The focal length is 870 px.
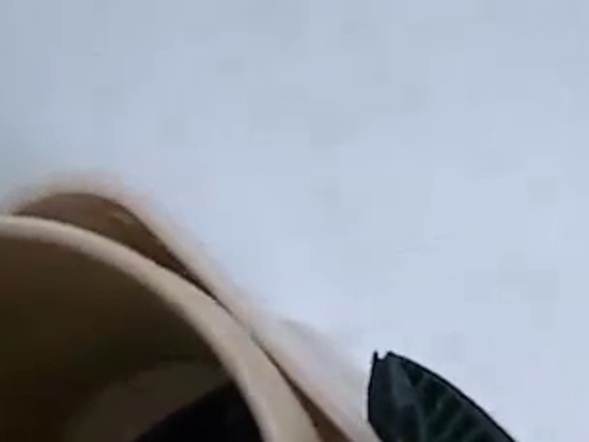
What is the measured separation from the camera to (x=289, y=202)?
257 mm

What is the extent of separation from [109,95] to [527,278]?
0.136m

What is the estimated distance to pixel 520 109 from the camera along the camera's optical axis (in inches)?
9.67

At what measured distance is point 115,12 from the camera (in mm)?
276

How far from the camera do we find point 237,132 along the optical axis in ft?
0.861

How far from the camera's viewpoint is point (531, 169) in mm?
242

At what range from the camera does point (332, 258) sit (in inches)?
9.93

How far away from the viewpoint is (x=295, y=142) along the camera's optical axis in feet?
0.848

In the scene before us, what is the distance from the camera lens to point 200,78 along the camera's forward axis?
26.7cm

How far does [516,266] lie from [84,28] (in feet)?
0.490

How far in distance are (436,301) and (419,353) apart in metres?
0.016

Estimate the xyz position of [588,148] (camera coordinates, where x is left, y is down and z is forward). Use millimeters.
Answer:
(-82, -20, 240)

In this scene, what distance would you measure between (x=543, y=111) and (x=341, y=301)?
0.258 ft

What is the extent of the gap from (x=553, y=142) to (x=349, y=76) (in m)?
0.062

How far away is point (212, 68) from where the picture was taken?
26.7 cm

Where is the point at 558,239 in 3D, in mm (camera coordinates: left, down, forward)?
(-73, 5, 238)

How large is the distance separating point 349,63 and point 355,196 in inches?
1.56

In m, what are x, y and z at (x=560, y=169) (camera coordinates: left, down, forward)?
(-0.074, -0.014, 0.240)
